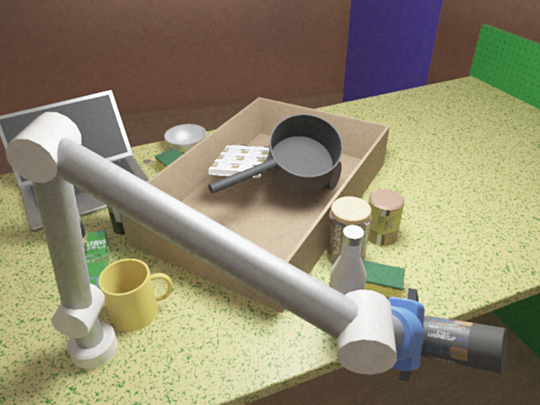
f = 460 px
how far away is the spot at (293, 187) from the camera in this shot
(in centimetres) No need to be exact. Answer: 110 cm
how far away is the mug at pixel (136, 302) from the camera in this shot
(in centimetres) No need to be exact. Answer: 83 cm
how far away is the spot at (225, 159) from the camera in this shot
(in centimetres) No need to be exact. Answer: 115 cm
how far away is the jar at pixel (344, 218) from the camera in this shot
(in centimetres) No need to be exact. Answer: 91 cm
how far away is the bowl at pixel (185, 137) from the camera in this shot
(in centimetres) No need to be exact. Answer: 143 cm
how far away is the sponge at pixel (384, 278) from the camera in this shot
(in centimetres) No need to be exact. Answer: 92 cm
